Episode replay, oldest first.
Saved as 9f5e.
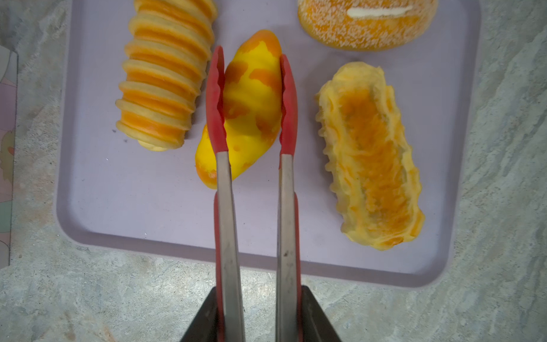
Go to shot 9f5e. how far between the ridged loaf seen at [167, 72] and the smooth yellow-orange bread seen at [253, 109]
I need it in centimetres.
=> 8.0 cm
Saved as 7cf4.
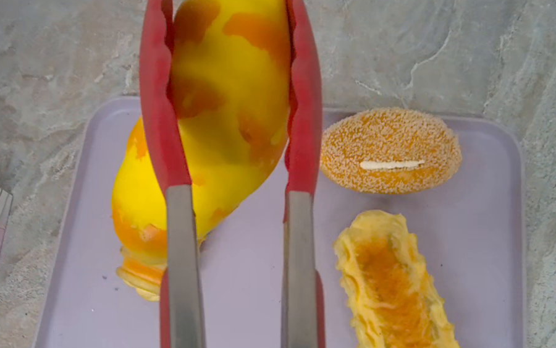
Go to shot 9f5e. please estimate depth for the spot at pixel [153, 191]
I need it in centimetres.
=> 19.3 cm
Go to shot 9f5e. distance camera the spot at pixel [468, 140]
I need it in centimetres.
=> 20.8 cm
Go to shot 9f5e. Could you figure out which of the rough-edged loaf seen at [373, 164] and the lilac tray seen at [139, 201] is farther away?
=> The lilac tray
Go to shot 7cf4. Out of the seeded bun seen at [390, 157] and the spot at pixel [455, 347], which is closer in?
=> The spot at pixel [455, 347]
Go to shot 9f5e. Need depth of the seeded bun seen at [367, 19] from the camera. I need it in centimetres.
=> 16.4 cm
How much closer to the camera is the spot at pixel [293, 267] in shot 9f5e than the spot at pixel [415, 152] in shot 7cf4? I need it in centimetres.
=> 23.6 cm
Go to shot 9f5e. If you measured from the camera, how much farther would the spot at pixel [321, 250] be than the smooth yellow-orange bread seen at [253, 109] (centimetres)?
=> 5.8 cm
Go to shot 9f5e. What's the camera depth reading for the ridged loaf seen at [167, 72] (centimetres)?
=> 15.9 cm
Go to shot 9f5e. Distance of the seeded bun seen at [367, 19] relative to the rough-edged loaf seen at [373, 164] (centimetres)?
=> 10.3 cm
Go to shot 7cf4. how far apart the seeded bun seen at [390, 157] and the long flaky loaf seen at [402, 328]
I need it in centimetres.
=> 11.8 cm
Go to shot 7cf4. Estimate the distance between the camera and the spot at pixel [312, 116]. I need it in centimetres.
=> 12.8 cm
